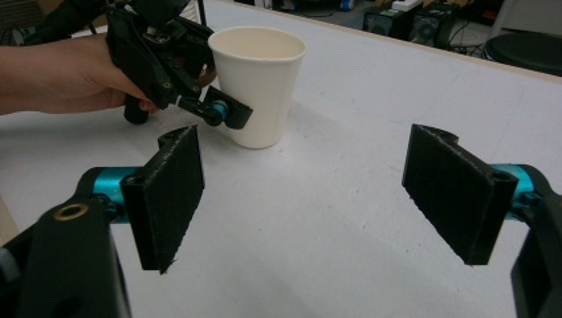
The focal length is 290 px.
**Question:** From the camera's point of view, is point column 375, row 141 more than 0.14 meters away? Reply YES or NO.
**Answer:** YES.

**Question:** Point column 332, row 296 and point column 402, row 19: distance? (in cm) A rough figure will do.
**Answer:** About 170 centimeters.

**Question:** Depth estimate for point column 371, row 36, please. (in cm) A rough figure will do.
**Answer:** About 48 centimeters.

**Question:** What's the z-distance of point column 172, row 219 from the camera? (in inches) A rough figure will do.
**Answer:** About 3 inches.

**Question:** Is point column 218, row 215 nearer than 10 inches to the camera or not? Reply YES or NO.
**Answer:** YES.

